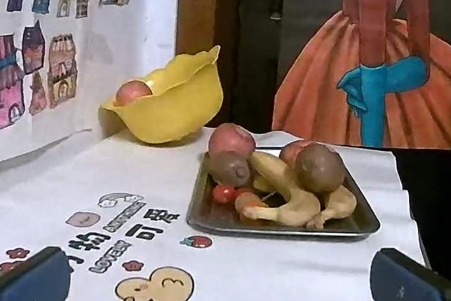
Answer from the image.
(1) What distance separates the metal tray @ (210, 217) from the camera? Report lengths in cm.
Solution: approx. 50.3 cm
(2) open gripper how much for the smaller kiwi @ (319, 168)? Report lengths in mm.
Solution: approx. 60 mm
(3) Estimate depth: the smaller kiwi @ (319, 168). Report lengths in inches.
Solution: approx. 19.8 in
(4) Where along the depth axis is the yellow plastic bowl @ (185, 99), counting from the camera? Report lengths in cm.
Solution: approx. 72.6 cm
